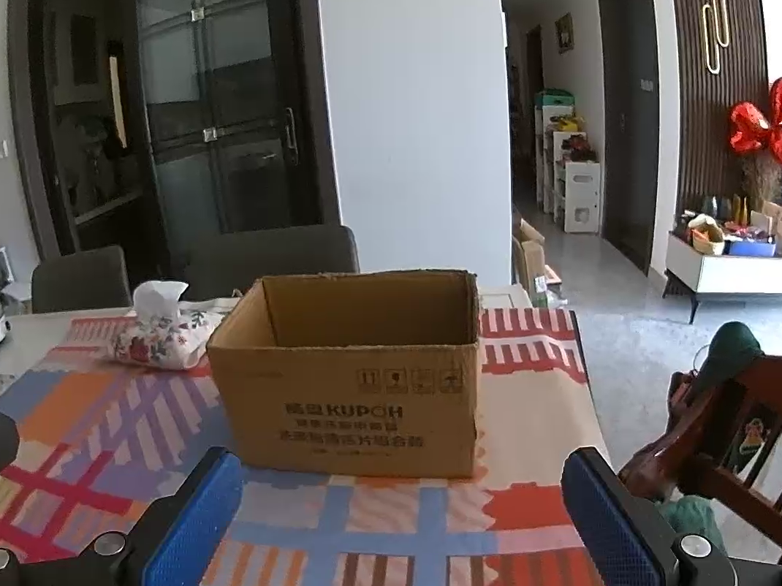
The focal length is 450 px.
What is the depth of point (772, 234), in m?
1.794
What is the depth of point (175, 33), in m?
1.313
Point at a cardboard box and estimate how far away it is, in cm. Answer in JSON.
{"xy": [352, 375], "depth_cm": 34.8}
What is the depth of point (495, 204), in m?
1.480
